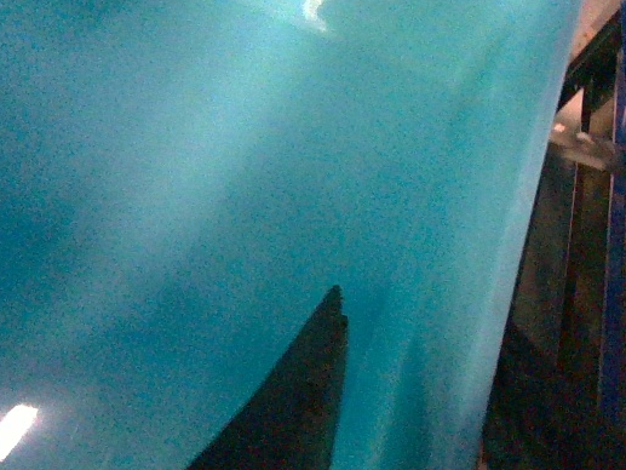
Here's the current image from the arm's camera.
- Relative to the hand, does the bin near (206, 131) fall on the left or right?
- Left.
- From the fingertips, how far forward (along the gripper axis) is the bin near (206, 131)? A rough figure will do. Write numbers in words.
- Eighty-eight millimetres.
